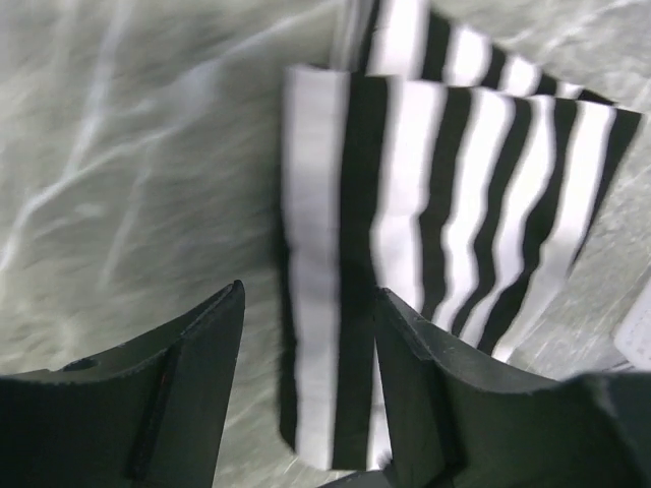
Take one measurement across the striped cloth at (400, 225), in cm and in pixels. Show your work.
Actual span ≈ 21.4 cm
Edges: (287, 442), (494, 46)
Span in the image = √((494 − 287)² + (442 − 46)²) = 447 px
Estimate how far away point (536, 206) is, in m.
0.20
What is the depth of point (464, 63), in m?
0.17
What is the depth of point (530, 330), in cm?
35.0
